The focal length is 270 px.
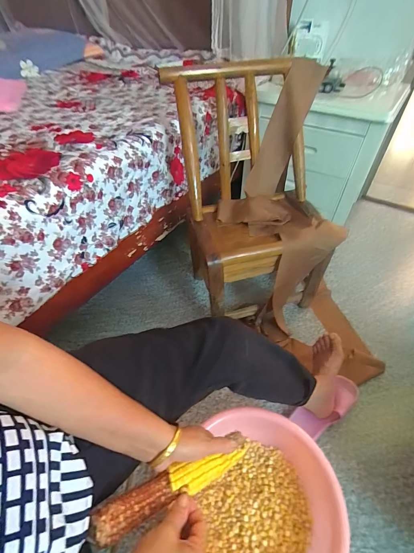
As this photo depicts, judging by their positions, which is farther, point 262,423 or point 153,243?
point 153,243

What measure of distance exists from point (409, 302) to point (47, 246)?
1.097 m

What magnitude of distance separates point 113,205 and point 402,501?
0.934 meters

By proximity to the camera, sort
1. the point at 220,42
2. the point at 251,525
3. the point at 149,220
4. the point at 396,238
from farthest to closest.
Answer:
the point at 396,238
the point at 220,42
the point at 149,220
the point at 251,525

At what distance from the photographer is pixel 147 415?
35.0cm

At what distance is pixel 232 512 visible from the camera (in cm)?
54.2

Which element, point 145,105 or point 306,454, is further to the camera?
point 145,105

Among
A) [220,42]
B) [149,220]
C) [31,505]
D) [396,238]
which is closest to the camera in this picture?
[31,505]

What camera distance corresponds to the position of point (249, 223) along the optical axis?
0.744 m

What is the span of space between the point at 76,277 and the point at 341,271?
90.9 centimetres

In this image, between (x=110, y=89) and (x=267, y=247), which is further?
(x=110, y=89)

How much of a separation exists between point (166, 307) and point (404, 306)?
80.0cm

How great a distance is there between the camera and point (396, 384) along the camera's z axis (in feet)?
2.412

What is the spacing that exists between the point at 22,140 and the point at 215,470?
873 millimetres

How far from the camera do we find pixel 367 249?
1.123 metres

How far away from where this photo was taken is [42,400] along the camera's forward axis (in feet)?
0.940

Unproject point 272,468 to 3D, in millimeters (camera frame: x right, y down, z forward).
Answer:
(146, 427, 603)

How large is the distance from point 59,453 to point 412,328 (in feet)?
3.222

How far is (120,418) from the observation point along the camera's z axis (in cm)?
32.3

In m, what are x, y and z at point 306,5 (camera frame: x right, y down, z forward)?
(0.388, -1.057, 1.057)

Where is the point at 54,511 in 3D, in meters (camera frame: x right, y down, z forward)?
(-0.140, 0.215, 0.249)

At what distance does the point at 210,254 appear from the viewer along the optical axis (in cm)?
66.5

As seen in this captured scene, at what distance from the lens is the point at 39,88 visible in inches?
40.37
